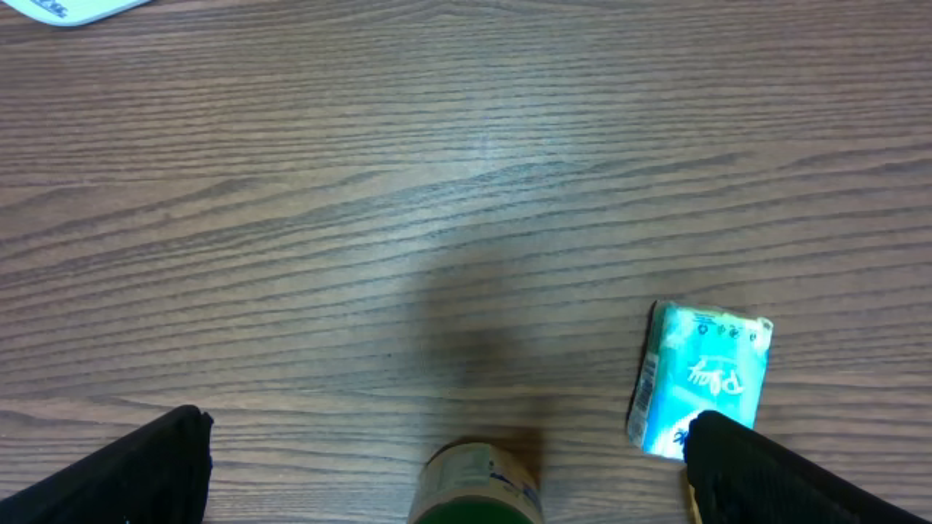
### Where is the small teal pack at (x=699, y=379) left-right relative to the gripper fingers, and how far?
right 11.2 cm

### What lateral offset separates the green-lidded jar at (x=479, y=492) from the gripper's fingertips?
right 0.7 cm

### The green-lidded jar at (x=479, y=492) is how far from the camera?
around 19.4 cm

### Camera distance of the small teal pack at (x=699, y=379)?
around 22.3 cm

### For pointing straight at the green-lidded jar at (x=479, y=492), is the needed shift up or down in the camera frame?
down

